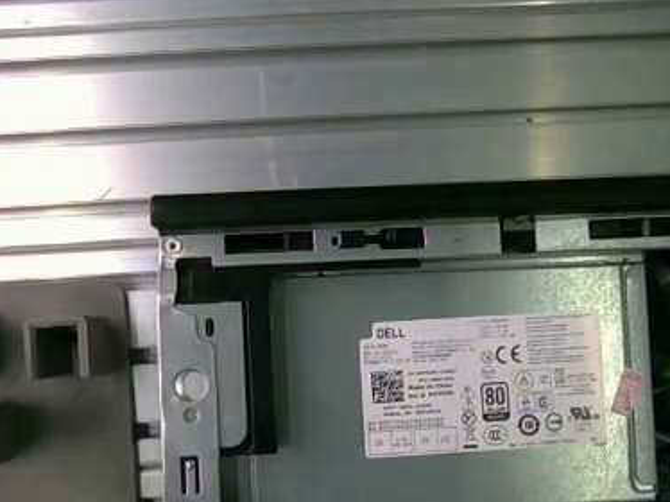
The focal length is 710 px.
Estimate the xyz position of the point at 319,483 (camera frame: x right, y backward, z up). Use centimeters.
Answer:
(-0.5, -21.7, -7.3)

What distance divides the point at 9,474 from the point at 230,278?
226 mm

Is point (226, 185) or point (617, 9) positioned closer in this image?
point (226, 185)

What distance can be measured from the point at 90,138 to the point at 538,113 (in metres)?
0.245

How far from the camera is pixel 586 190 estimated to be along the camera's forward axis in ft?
0.725

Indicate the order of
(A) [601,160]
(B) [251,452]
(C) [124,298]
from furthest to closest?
(A) [601,160]
(C) [124,298]
(B) [251,452]

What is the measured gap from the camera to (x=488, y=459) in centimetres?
22.2

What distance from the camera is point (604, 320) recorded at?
0.229m

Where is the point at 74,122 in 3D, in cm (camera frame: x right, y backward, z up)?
(-14.1, -38.2, 6.9)

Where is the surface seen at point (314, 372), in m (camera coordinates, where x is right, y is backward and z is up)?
(-0.007, -0.220, -0.038)

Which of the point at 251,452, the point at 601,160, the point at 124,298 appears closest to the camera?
the point at 251,452

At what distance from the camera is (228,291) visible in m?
0.211

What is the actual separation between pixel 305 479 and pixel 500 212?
0.102 meters

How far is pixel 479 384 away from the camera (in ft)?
0.734

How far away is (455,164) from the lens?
0.396 m

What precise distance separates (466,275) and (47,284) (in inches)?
9.47

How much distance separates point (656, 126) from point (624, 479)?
0.807ft

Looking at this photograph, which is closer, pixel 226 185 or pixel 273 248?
pixel 273 248

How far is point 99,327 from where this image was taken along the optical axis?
0.348 meters

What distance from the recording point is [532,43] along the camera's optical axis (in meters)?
0.407

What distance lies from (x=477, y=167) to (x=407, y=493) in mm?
222

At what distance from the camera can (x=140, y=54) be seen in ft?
1.278

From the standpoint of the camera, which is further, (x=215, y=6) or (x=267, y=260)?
(x=215, y=6)
